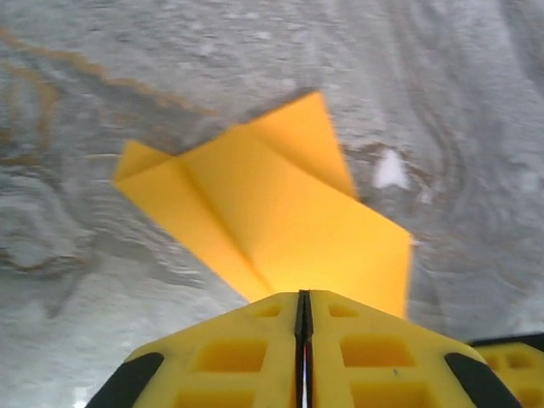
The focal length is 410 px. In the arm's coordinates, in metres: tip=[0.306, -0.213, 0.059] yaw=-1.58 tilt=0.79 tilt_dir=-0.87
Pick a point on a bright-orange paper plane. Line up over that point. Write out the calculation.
Bright-orange paper plane: pixel (259, 201)
Where the gripper would land: (215, 273)
Error right in the image ≈ 0.017 m
Error up in the image ≈ 0.023 m
Image right, in the arm's axes = (cos(yaw), sin(yaw)) = (cos(-1.58), sin(-1.58)) = (-0.009, -1.000)
Image up, in the arm's axes = (-sin(yaw), cos(yaw)) = (1.000, -0.009)
Move = error right · image right + error up · image up = 0.017 · (-0.009, -1.000) + 0.023 · (1.000, -0.009) = (0.023, -0.017) m
New position = tip + move = (0.306, -0.213) + (0.023, -0.017) = (0.329, -0.230) m
Distance to move = √(0.023² + (-0.017)²) = 0.029 m
Already lined up (within 0.02 m)? 0.029 ≥ 0.02, so no
